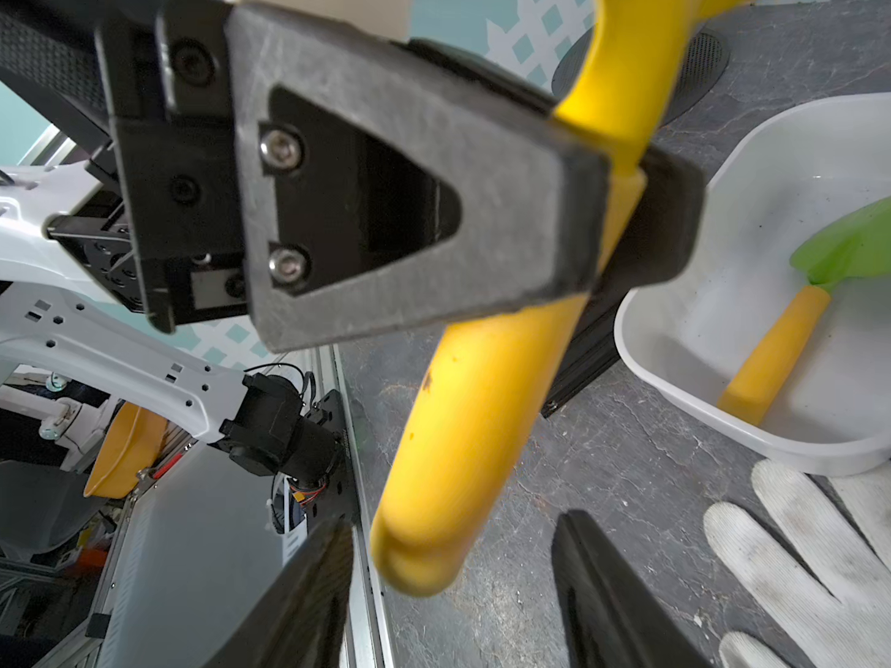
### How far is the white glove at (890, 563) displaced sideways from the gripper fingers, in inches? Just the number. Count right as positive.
8.8

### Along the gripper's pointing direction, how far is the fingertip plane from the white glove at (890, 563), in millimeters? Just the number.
74

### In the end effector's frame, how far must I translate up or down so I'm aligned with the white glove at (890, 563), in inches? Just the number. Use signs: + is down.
4.4

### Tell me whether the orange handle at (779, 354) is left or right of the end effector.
right

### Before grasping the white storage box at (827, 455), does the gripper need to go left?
No.

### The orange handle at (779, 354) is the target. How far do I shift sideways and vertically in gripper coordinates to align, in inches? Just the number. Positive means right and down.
[8.4, 2.1]

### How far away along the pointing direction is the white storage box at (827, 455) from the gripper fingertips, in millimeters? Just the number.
91

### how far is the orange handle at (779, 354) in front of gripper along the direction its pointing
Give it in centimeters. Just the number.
17.0

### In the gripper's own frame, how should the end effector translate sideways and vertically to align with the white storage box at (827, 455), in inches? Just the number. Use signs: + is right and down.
[7.2, 2.4]

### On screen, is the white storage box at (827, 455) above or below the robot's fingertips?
Above.

